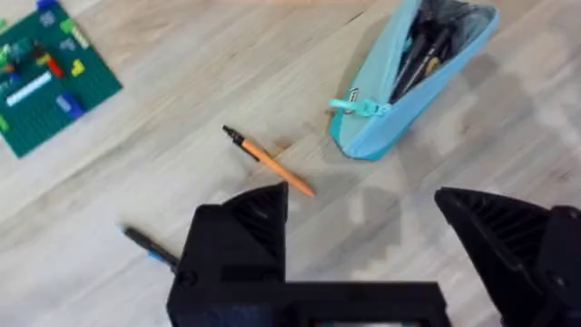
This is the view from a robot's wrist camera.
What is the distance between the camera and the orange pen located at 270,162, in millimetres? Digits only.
417
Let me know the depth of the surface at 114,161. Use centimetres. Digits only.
42.2
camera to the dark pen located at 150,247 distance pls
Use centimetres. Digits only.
40.6
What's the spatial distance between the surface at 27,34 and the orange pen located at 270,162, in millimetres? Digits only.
361
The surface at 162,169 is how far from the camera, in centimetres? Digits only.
42.1
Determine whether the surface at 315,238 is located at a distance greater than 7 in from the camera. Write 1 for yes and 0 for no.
1
